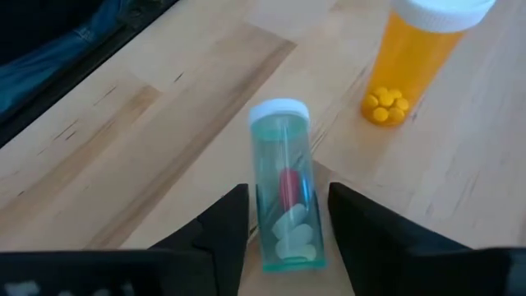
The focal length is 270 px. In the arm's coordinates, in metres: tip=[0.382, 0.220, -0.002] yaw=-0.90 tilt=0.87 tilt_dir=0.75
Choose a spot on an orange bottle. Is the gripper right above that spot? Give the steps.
Orange bottle: pixel (411, 61)
Going straight down, the gripper lands at: (294, 194)
Error right in the picture: about 0.041 m
Error up in the picture: about 0.032 m
Picture right, in the arm's axes = (cos(yaw), sin(yaw)) = (cos(-0.90), sin(-0.90)) = (0.622, -0.783)
Picture up, in the arm's axes = (-sin(yaw), cos(yaw)) = (0.783, 0.622)
Move = error right * picture right + error up * picture up = 0.041 * (0.622, -0.783) + 0.032 * (0.783, 0.622) = (0.051, -0.012) m
New position = tip + move = (0.382, 0.220) + (0.051, -0.012) = (0.433, 0.208) m
Length of the move = sqrt(0.051^2 + (-0.012)^2) = 0.052 m
Lined up (within 0.02 m)? 0.052 >= 0.02, so no
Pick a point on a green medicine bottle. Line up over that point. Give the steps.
Green medicine bottle: pixel (286, 197)
Going straight down, the gripper lands at: (294, 194)
Error right in the picture: about -0.004 m
Error up in the picture: about -0.006 m
Picture right, in the arm's axes = (cos(yaw), sin(yaw)) = (cos(-0.90), sin(-0.90)) = (0.622, -0.783)
Picture up, in the arm's axes = (-sin(yaw), cos(yaw)) = (0.783, 0.622)
Move = error right * picture right + error up * picture up = -0.004 * (0.622, -0.783) + (-0.006) * (0.783, 0.622) = (-0.007, -0.001) m
New position = tip + move = (0.382, 0.220) + (-0.007, -0.001) = (0.375, 0.219) m
Length of the move = sqrt((-0.007)^2 + (-0.001)^2) = 0.007 m
Lined up to begin with (within 0.02 m)? 0.007 < 0.02, so yes
